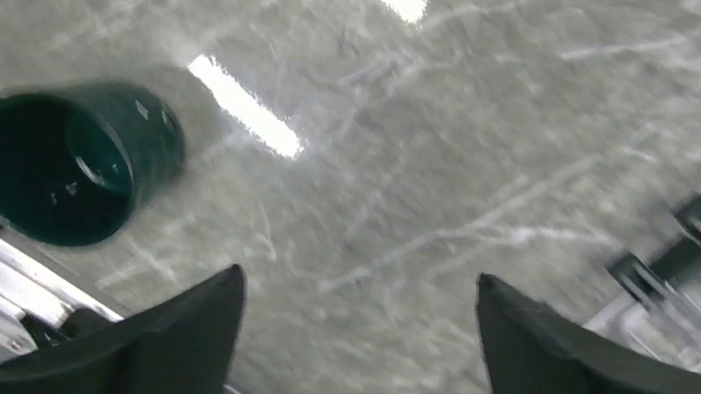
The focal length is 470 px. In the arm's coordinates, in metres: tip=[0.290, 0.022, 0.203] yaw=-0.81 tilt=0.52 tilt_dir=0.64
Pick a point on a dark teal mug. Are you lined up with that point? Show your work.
Dark teal mug: pixel (88, 151)
Spot straight below the gripper: (354, 152)
Offset right in the image ~ -0.185 m
Offset up in the image ~ 0.003 m
Image right, in the arm's axes = (cos(yaw), sin(yaw)) = (cos(-0.81), sin(-0.81)) = (0.689, -0.724)
Image up, in the arm's axes = (-sin(yaw), cos(yaw)) = (0.724, 0.689)
Move = offset right * image right + offset up * image up = -0.185 * (0.689, -0.724) + 0.003 * (0.724, 0.689) = (-0.125, 0.136) m
Target = tip + move = (0.290, 0.022) + (-0.125, 0.136) = (0.165, 0.158) m
Distance to move = sqrt((-0.125)**2 + 0.136**2) = 0.185 m
Lined up (within 0.02 m)? 0.185 >= 0.02, so no
